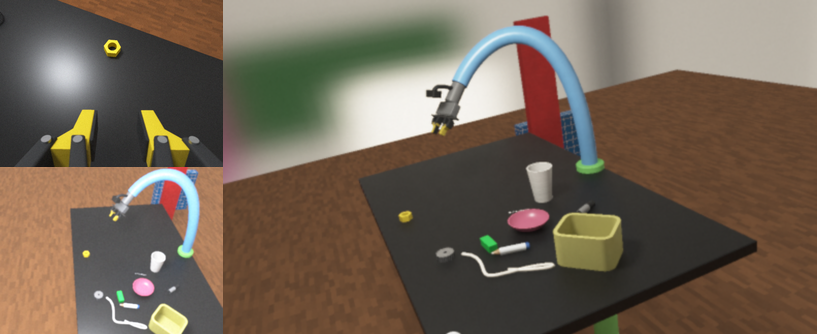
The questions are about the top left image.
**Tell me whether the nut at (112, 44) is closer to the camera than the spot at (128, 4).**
Yep

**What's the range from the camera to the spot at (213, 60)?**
13.7 inches

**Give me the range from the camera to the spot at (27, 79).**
12.9 inches

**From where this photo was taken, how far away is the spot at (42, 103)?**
12.3 inches

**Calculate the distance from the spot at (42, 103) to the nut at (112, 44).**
7.6 inches

